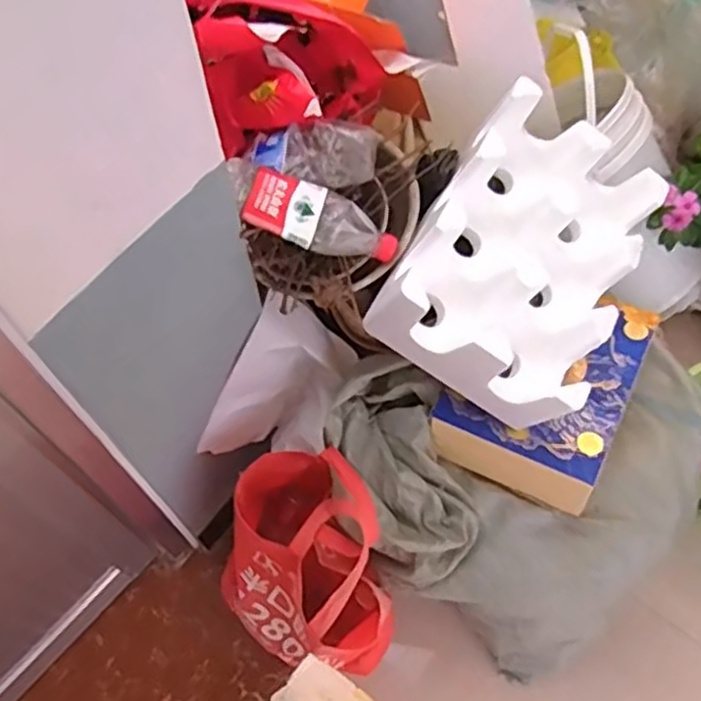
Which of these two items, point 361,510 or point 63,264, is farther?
point 361,510

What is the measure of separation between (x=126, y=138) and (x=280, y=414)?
0.583 m

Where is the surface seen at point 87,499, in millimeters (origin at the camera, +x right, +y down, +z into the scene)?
(-364, 207, 1000)

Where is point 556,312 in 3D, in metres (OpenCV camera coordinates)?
(0.258, -0.048, 0.913)

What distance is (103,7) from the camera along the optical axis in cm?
48.9

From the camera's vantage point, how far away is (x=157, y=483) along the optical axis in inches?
40.43

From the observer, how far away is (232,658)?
1150 millimetres

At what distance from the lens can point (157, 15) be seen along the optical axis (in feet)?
1.750

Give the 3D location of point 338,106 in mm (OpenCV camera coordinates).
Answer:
(-15, -316, 937)

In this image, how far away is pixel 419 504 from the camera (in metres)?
0.931

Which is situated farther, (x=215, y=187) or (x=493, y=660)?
(x=493, y=660)

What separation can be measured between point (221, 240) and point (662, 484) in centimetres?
62.6

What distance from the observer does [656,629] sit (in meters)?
1.096

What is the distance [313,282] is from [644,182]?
1.390 feet

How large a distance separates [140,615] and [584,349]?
83.4cm

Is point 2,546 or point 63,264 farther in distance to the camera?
point 2,546

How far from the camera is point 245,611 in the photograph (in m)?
1.014

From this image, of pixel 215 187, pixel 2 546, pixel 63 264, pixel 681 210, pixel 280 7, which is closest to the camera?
pixel 63 264

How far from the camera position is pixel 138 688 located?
1.142 metres

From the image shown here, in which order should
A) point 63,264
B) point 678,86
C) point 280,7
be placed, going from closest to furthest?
point 63,264 → point 280,7 → point 678,86

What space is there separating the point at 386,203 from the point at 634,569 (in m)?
0.570

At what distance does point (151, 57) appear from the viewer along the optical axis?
1.806ft

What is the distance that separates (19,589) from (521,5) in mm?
1090
